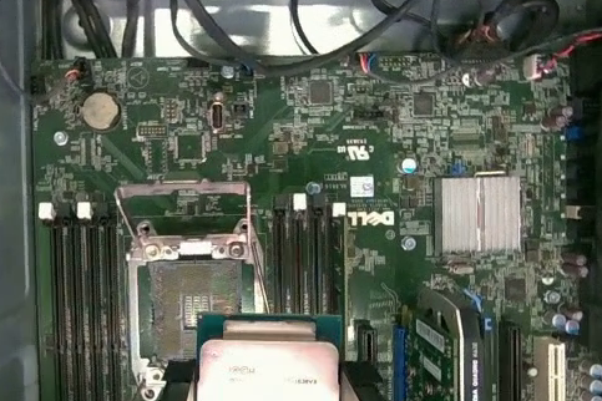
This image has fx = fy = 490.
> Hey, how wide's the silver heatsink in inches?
1.8 inches.
